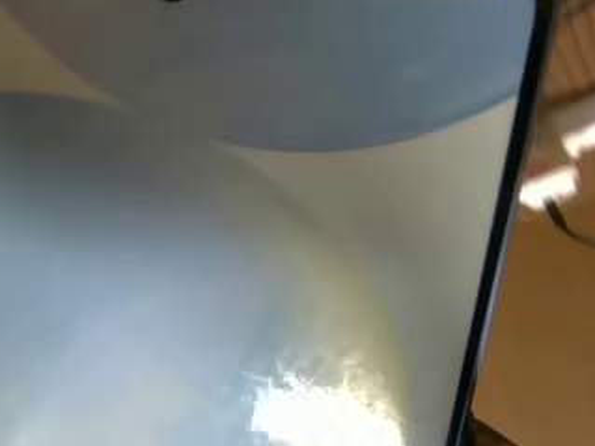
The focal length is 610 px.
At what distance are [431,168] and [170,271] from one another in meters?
0.032

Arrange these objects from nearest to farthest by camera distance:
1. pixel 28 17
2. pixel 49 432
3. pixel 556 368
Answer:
1. pixel 28 17
2. pixel 49 432
3. pixel 556 368

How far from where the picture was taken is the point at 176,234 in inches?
2.78

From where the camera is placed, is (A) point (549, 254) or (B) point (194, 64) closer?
(B) point (194, 64)

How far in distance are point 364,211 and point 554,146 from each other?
1.629ft

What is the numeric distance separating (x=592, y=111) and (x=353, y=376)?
1.650 ft

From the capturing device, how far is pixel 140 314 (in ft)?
0.245

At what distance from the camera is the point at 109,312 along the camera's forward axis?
7.4cm

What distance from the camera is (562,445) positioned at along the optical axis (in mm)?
850

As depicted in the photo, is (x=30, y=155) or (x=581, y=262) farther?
(x=581, y=262)

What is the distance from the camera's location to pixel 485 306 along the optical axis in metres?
0.079

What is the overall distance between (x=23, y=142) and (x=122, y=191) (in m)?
0.012

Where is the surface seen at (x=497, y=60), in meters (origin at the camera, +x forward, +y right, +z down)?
(0.065, 0.020, -0.017)

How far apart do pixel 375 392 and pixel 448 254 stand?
22 mm

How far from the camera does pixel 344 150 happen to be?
0.068 m

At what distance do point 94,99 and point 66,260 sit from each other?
0.067 feet

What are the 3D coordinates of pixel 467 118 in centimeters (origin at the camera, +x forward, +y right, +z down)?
(6.8, 1.8, -1.1)

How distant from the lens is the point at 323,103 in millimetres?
65

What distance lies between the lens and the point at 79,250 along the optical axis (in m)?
0.070

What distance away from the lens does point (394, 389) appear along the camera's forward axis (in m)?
0.083

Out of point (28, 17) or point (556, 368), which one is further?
point (556, 368)

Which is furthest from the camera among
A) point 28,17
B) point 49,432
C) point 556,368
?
point 556,368

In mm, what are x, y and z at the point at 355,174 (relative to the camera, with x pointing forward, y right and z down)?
(69, 6, -5)
